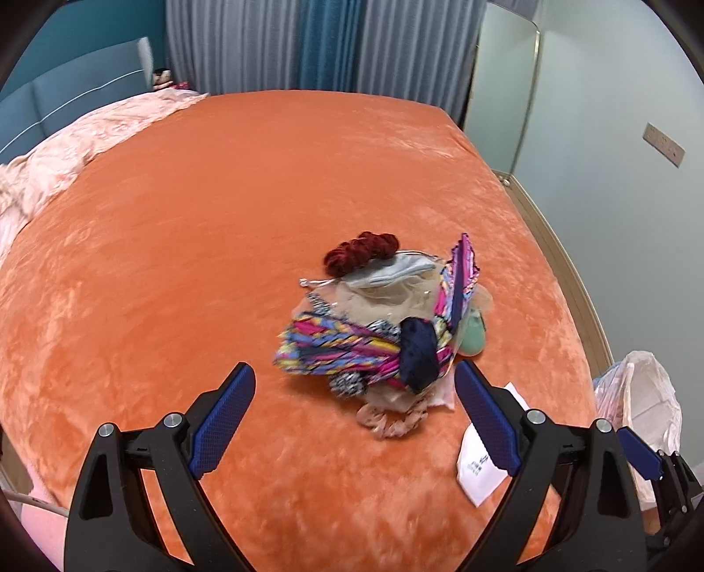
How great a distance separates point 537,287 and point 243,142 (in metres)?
0.734

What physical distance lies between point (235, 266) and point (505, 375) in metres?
0.340

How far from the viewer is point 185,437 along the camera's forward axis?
6.3 cm

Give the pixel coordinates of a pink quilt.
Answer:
[66,150]

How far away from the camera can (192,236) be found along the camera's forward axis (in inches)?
13.70

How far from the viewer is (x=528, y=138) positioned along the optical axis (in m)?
1.486

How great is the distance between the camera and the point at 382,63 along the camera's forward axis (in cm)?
135.7

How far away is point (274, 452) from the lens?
0.184 m

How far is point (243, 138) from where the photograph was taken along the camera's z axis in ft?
2.068

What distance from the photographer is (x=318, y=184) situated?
463 millimetres

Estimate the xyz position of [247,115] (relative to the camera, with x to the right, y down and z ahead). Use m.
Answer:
(-0.392, -0.634, 0.808)

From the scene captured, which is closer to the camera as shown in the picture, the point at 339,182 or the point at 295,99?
the point at 339,182

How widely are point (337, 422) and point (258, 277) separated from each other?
188 millimetres

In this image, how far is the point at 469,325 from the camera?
0.809ft

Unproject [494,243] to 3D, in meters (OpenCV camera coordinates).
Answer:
(0.232, -0.070, 0.397)

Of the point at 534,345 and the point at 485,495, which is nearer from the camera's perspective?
the point at 485,495

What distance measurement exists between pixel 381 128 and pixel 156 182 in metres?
0.652

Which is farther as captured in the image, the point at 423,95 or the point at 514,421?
the point at 423,95
